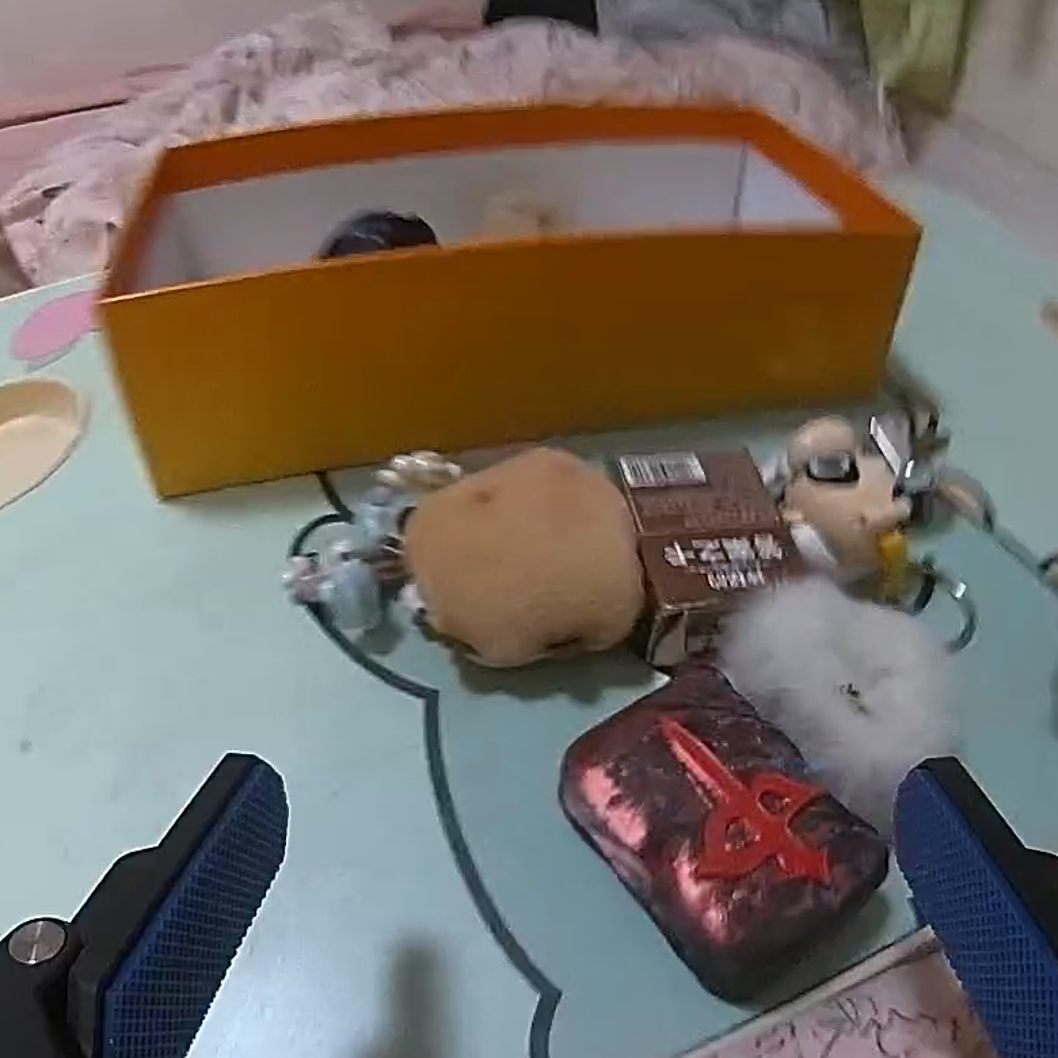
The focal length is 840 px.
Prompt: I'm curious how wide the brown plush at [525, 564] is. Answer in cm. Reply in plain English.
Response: The width of the brown plush at [525, 564] is 4.9 centimeters.

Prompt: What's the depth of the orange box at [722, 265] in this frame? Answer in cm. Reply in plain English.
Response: From where the picture was taken, the orange box at [722, 265] is about 21.5 centimeters away.

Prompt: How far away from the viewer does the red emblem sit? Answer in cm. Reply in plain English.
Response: In this image, the depth of the red emblem is roughly 13.9 centimeters.

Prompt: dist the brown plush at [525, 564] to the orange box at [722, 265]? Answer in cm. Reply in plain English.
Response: The brown plush at [525, 564] and the orange box at [722, 265] are 10.2 centimeters apart.

